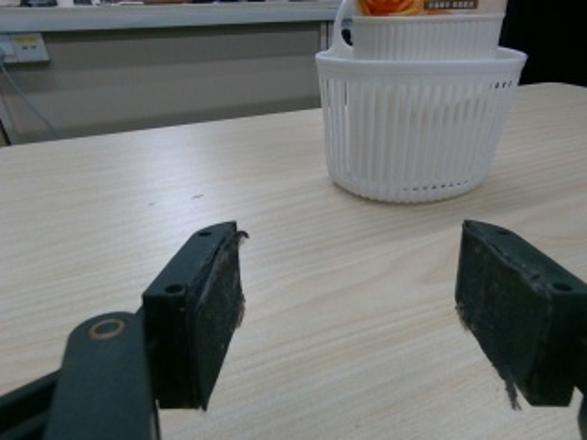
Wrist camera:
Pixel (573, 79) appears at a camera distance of 1166 millimeters.
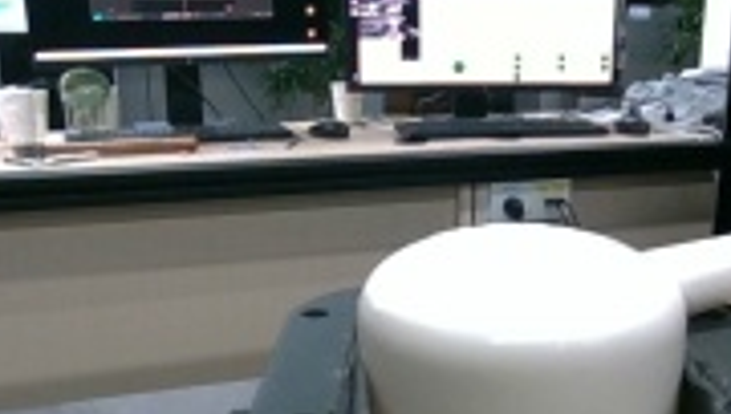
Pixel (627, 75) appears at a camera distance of 5121 millimeters.
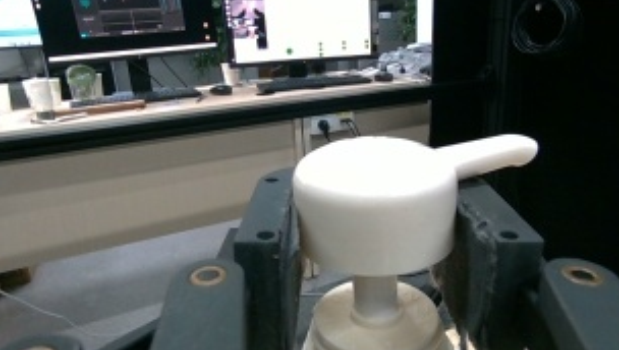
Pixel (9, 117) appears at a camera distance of 1467 millimeters.
